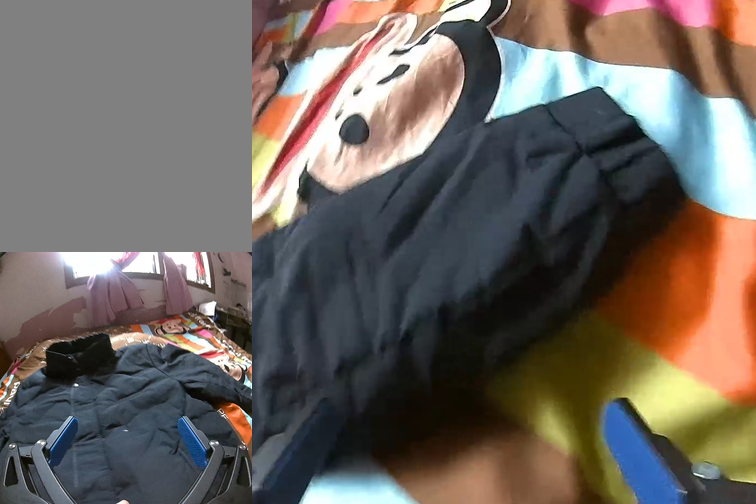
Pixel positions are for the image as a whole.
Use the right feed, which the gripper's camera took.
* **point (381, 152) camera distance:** 0.28 m
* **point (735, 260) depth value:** 0.13 m
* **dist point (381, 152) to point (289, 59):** 0.60 m
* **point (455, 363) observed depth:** 0.15 m
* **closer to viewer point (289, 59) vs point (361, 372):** point (361, 372)
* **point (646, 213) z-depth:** 0.15 m
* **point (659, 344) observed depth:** 0.14 m
